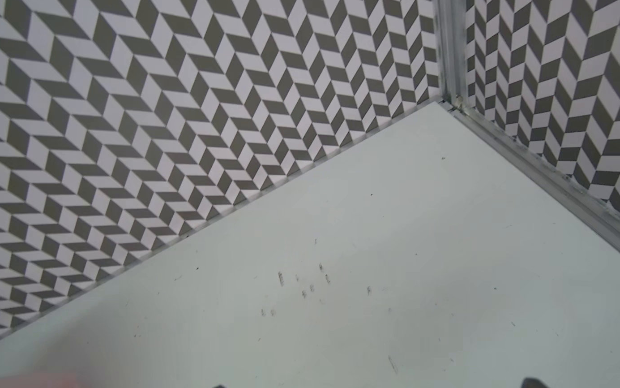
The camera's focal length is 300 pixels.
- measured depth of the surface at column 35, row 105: 403 mm
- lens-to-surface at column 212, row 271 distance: 411 mm
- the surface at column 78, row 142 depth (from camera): 433 mm
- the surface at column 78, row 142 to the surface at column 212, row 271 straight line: 227 mm
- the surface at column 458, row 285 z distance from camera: 263 mm
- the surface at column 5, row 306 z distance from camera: 511 mm
